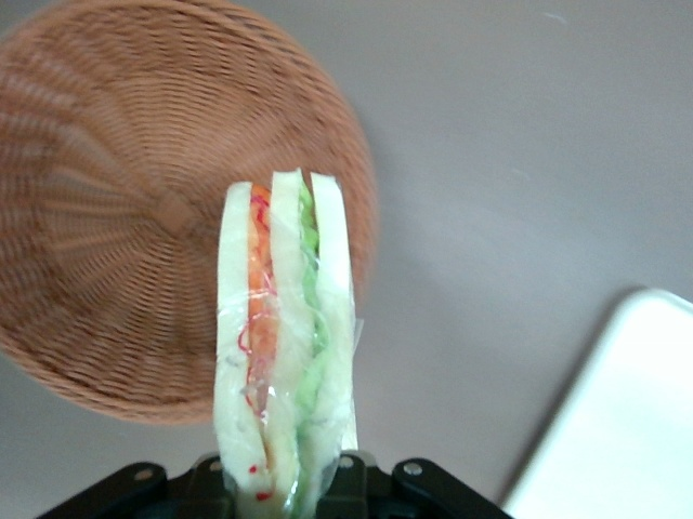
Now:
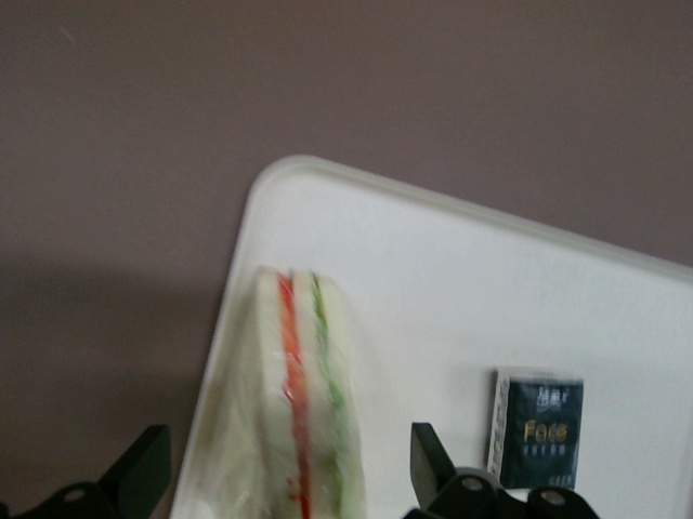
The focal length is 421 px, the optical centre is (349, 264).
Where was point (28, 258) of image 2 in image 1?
[459, 319]
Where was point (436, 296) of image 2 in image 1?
out of view
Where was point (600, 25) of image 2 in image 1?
out of view
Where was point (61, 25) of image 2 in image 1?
[519, 163]
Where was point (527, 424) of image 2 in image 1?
out of view
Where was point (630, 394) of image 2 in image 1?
out of view
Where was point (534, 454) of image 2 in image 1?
out of view
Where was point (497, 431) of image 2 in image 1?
out of view
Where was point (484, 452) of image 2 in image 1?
out of view
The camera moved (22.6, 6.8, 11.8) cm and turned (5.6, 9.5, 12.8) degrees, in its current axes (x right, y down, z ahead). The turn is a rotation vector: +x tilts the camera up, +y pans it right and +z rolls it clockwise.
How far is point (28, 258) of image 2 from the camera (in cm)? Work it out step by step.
Match in image 1: (459, 319)
Lens distortion: small
With the camera's turn undone = (459, 319) rotated by (-5.6, -9.5, -12.8) degrees = (402, 341)
Shift in x = 402 - 28 = 374 px
Pixels from centre = 402 - 349 = 53 px
Depth = (focal length * move right - pixels from centre * move ahead) / shift = (421 * 22.6 - 53 * 11.8) / 374 = (9514.6 - 625.4) / 374 = 8889.2 / 374 = 23.8 cm
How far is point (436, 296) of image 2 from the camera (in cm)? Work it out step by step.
Match in image 1: out of view, so can't triangulate
Depth by eye: about 28.2 cm
